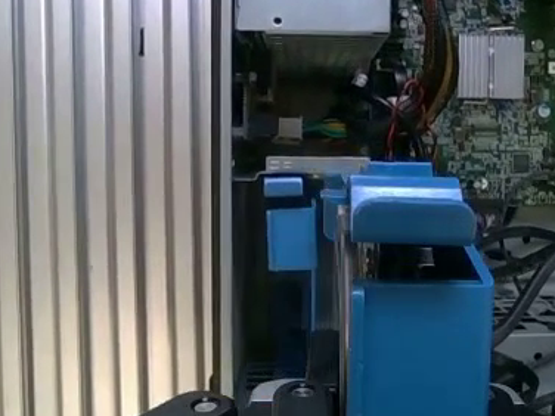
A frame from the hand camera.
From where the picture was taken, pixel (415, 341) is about 9.2 centimeters away.
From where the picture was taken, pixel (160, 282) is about 41.5 centimeters away.
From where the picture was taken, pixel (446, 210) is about 8.9 centimeters away.
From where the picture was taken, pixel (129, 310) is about 41.6 centimeters away.
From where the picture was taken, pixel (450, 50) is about 30.7 centimeters away.
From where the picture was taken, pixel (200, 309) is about 41.6 centimeters away.
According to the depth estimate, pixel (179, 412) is 10.7 centimeters from the camera.
